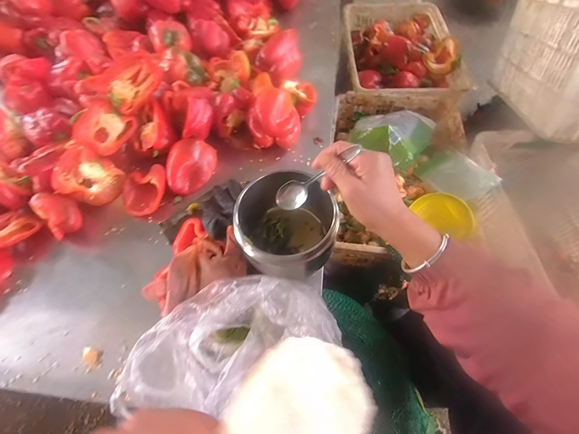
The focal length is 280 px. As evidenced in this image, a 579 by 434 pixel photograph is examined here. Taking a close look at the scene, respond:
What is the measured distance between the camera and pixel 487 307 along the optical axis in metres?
0.303

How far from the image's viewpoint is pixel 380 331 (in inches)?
23.58

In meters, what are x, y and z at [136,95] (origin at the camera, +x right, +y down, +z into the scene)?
(-0.304, -0.241, 0.563)

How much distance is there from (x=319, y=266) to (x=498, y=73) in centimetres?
98.4

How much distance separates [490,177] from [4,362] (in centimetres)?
97.3

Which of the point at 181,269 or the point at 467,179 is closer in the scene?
the point at 181,269

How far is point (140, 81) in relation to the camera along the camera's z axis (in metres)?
0.553

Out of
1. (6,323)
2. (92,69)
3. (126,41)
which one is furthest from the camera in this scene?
(126,41)

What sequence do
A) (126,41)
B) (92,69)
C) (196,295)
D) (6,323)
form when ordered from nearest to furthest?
1. (196,295)
2. (6,323)
3. (92,69)
4. (126,41)

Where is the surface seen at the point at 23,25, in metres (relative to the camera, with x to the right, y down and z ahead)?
(-0.681, -0.491, 0.728)

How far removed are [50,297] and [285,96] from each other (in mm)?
557

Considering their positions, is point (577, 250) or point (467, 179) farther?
point (577, 250)

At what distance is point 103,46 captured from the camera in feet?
2.391

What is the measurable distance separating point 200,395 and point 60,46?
0.869m

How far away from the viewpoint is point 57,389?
41.5 centimetres

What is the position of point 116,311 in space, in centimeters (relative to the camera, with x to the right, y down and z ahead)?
(-28.6, 15.7, 47.2)

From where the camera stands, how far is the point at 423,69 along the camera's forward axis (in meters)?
0.941

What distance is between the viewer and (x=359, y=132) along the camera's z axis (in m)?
0.663

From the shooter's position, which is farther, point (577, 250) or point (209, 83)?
point (577, 250)

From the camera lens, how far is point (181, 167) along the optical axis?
55.6 cm

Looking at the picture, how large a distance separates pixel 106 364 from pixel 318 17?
1.020 meters

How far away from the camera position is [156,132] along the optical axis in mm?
573

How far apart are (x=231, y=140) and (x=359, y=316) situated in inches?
18.78
